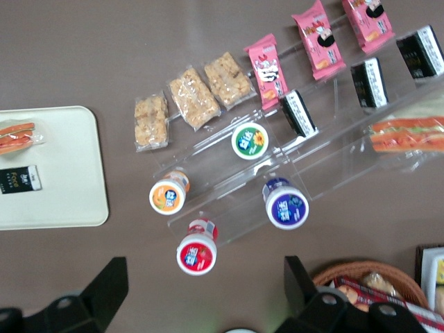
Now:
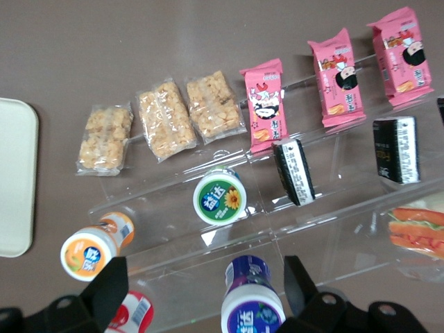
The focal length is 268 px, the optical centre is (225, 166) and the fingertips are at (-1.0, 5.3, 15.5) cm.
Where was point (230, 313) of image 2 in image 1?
[272, 204]
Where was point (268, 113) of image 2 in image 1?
[271, 77]
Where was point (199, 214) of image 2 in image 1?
[238, 153]
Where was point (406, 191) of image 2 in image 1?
[380, 112]
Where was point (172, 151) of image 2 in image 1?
[203, 120]
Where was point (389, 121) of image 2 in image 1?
[360, 64]
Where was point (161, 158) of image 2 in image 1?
[196, 127]
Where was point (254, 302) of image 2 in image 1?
[286, 195]
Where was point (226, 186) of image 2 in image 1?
[253, 130]
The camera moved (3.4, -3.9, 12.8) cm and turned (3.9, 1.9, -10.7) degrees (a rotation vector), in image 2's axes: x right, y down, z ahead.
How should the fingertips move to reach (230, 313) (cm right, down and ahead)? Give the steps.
Same point in image 1: (272, 204)
Lens distortion: small
Without the rotation = (272, 204) rotated by (-3.9, -1.9, 10.7) degrees = (254, 230)
Disparity in y = 230 - 313 = -83 px
Pixels from centre = 230 - 166 = 64 px
Depth = (focal length · move down - pixels from centre · move ahead) / disparity = (268 · (-3.9) - 64 · 12.8) / (-83) = (-1045.2 - 819.2) / (-83) = -1864.4 / (-83) = 22.5 cm
Right of the camera = (x - centre x) · depth / focal length = (230 - 225) · 22.5 / 268 = 0.4 cm
Down from the camera = (y - centre y) · depth / focal length = (313 - 166) · 22.5 / 268 = 12.3 cm
Offset = (right, down, depth) - fingertips = (0.4, 12.3, 22.5) - (-1.0, 5.3, 15.5) = (1.4, 7.0, 7.0) cm
If I closed now, would that point be between the fingertips? no
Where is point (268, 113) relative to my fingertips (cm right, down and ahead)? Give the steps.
Same point in image 1: (271, 77)
Lens distortion: small
Without the rotation = (271, 77) rotated by (-3.9, -1.9, 10.7) degrees = (275, 106)
Disparity in x = 275 - 268 = 7 px, too small to triangulate
Depth by eye ≈ 36.6 cm
Right of the camera = (x - centre x) · depth / focal length = (268 - 225) · 36.6 / 268 = 5.9 cm
Down from the camera = (y - centre y) · depth / focal length = (113 - 166) · 36.6 / 268 = -7.2 cm
Offset = (right, down, depth) - fingertips = (5.9, -7.2, 36.6) - (-1.0, 5.3, 15.5) = (6.9, -12.5, 21.1) cm
If I closed now, would that point be between the fingertips? no
